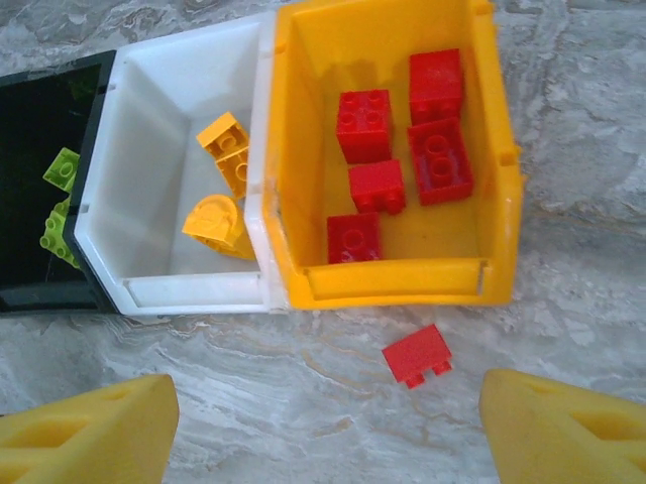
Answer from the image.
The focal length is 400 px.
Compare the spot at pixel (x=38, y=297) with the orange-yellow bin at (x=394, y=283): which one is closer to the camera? The orange-yellow bin at (x=394, y=283)
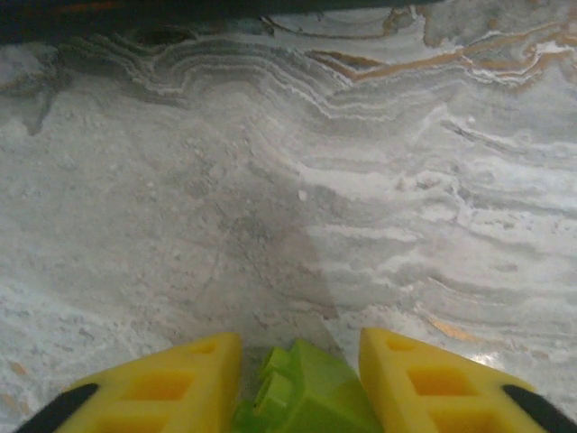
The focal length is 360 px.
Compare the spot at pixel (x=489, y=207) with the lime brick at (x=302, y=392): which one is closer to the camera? The lime brick at (x=302, y=392)
